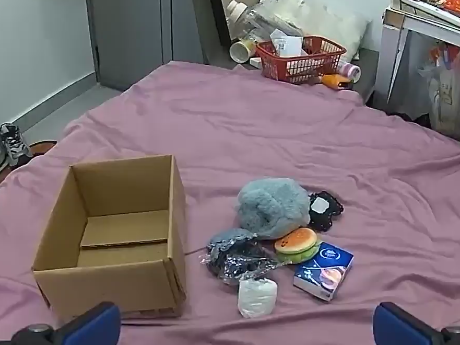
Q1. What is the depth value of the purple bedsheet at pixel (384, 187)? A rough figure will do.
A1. 567 mm

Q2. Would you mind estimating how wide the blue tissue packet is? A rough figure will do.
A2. 49 mm

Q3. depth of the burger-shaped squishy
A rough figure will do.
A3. 448 mm

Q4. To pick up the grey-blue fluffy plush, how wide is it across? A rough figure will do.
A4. 89 mm

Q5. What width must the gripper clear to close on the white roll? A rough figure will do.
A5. 41 mm

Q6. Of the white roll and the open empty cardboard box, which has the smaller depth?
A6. The white roll

